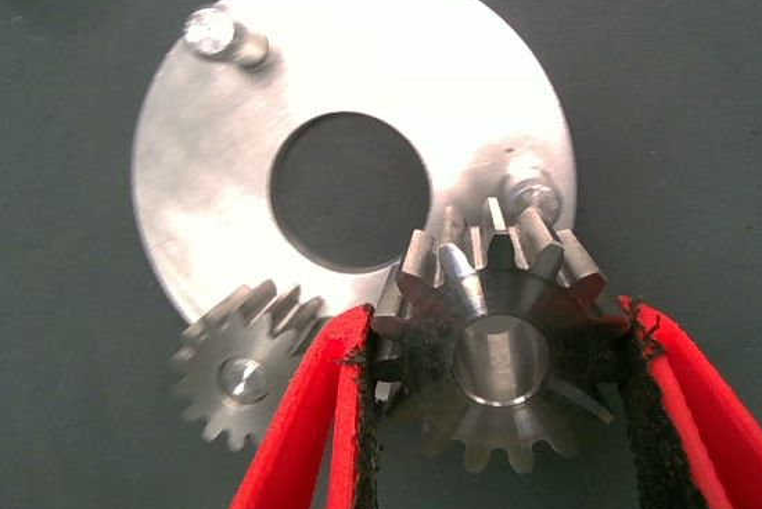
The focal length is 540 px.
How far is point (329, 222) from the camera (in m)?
0.17
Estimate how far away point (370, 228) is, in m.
0.17
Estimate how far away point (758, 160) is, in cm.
16.1
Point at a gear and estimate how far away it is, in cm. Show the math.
Pixel: (500, 329)
Edge pixels: (427, 233), (571, 454)
Apparent span = sqrt((571 - 427)^2 + (454 - 233)^2) = 264 px
Real span ≈ 4.4 cm
Distance from the camera = focal length * real span / apparent span = 540 * 4.4 / 264 = 9.0 cm
